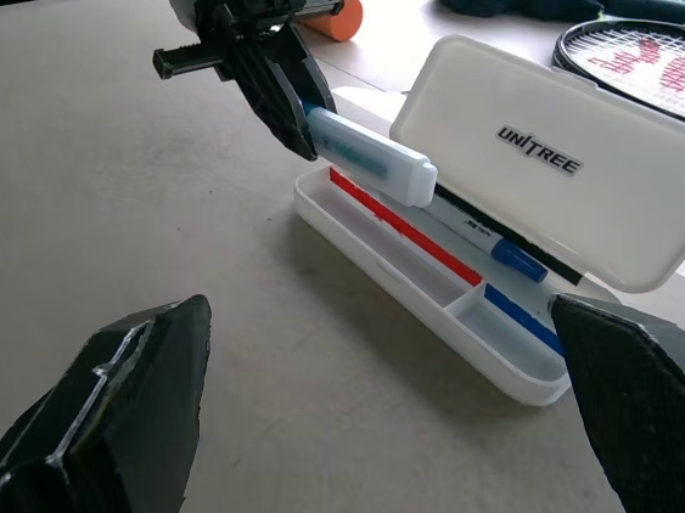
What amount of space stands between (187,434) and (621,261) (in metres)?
0.252

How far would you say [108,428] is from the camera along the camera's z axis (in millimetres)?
57

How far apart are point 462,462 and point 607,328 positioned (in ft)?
0.463

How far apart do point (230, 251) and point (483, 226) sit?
156mm

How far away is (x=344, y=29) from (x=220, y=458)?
0.466 m

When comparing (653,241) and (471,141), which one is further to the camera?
(471,141)

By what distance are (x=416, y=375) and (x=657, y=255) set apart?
141 millimetres

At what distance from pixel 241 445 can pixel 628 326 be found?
0.165 metres

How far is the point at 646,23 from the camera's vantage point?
0.603 meters

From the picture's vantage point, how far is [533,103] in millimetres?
289

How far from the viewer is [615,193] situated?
0.863 feet

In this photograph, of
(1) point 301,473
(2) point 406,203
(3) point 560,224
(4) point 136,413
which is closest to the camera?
(4) point 136,413

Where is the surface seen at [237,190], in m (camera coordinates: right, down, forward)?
(-0.072, -0.045, 0.328)

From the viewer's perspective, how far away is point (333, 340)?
0.800 feet

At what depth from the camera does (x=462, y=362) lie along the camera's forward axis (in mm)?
240

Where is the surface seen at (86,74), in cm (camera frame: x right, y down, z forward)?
(-23.9, -17.0, 43.8)

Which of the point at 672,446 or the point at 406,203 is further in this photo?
the point at 406,203

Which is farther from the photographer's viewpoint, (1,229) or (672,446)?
(1,229)

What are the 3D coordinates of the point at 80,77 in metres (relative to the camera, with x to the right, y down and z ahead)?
(-0.242, -0.167, 0.434)

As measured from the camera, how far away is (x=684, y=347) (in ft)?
0.238

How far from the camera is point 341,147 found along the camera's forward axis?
0.832 ft

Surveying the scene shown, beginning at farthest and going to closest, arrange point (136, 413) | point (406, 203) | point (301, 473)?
point (406, 203)
point (301, 473)
point (136, 413)

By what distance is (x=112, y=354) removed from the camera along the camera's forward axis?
68 mm
